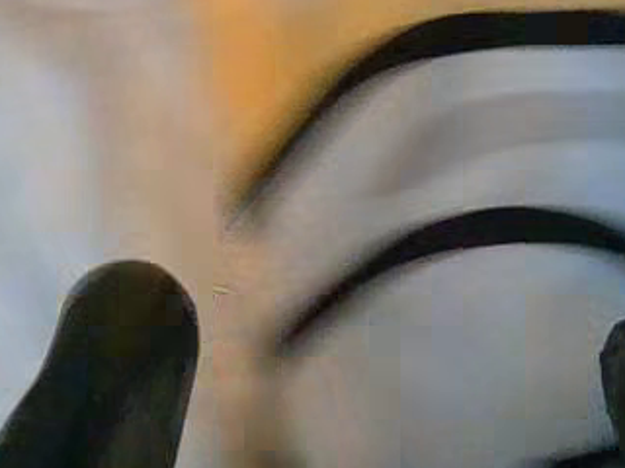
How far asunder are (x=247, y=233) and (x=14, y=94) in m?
0.077

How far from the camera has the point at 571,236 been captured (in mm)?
130

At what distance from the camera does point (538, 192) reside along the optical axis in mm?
131

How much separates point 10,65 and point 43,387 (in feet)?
0.416

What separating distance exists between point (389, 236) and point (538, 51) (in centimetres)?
3.9

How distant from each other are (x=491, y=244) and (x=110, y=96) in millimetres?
86

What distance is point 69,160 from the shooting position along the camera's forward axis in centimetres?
16.8

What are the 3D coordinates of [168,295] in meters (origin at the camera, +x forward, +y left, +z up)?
(0.098, 0.017, -0.008)

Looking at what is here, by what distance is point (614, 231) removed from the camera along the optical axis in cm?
13.1

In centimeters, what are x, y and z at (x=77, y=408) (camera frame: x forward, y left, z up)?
(7.2, 2.1, -1.6)

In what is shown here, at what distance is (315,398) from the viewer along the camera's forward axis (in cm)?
12.9

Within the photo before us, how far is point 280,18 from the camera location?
0.439 ft

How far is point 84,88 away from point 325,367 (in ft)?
0.281

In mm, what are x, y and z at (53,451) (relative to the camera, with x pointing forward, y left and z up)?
(67, 22, -18)

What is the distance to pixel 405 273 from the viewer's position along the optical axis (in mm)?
130

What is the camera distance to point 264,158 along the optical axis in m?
0.135

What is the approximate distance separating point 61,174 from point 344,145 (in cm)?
6.8

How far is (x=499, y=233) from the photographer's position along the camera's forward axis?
13.1 cm
